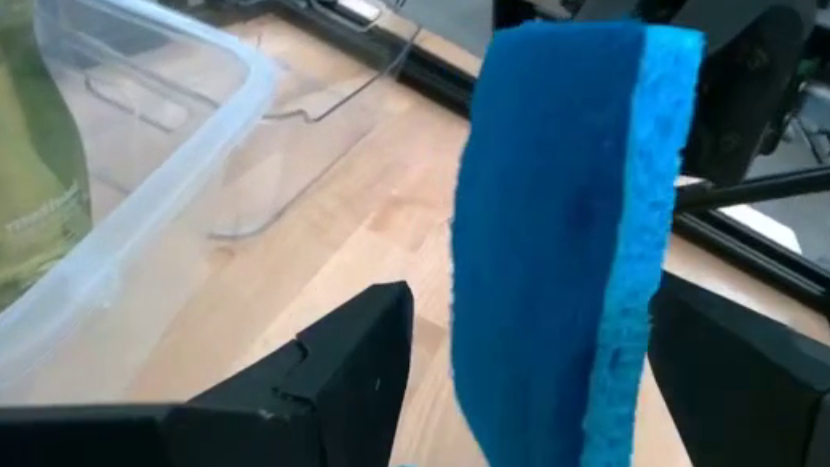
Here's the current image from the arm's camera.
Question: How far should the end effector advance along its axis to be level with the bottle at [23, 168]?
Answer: 9.3 centimeters

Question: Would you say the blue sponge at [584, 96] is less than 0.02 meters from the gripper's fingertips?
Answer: nope

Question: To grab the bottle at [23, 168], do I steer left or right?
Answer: left

